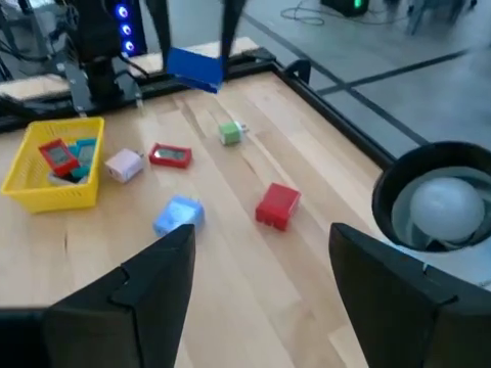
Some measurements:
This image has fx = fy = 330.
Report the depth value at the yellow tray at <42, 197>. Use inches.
17.1in

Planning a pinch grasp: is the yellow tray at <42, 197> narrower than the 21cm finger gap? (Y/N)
Y

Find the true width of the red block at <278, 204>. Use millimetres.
43mm

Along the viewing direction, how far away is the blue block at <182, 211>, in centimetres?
44.0cm

